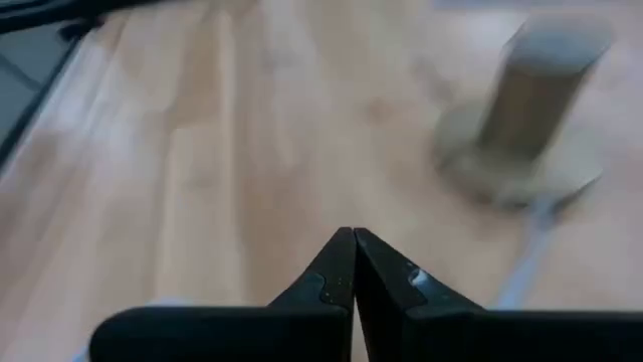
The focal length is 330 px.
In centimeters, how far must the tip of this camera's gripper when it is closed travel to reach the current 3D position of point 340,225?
9.1

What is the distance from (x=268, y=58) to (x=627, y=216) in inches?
12.72

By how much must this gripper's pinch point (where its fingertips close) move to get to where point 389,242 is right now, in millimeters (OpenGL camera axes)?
(28, -17, -79)

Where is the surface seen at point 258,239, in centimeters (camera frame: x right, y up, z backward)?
(-3.8, -3.5, -19.9)

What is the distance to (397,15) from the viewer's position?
1.280ft

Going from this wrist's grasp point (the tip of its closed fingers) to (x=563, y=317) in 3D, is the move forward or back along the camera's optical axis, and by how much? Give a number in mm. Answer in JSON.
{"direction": "back", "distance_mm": 74}

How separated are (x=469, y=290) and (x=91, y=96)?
384mm

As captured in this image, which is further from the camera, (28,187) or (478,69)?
(478,69)

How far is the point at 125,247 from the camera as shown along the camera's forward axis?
203mm

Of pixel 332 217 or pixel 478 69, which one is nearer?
pixel 332 217

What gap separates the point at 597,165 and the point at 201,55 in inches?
14.97

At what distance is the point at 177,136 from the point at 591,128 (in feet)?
1.05

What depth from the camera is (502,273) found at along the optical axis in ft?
0.56

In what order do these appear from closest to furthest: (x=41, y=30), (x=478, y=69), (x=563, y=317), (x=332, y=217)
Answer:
(x=563, y=317) → (x=332, y=217) → (x=478, y=69) → (x=41, y=30)

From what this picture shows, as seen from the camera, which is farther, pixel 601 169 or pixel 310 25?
pixel 310 25

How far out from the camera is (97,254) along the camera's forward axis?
20.2 cm

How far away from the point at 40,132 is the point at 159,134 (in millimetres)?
122

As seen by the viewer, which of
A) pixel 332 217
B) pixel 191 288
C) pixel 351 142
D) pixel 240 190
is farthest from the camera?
pixel 351 142

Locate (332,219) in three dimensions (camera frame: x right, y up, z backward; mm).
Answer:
(6, -23, -203)

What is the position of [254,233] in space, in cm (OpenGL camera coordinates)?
(-4.1, -3.2, -20.2)

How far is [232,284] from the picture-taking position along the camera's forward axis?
181mm

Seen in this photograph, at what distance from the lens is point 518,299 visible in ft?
0.53

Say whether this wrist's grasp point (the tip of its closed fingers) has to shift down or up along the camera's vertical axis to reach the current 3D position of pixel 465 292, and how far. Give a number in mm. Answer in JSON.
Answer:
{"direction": "down", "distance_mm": 37}

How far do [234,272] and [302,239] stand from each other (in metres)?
0.04

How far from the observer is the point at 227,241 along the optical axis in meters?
0.20

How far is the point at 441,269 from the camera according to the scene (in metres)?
0.17

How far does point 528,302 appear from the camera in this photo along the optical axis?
0.521ft
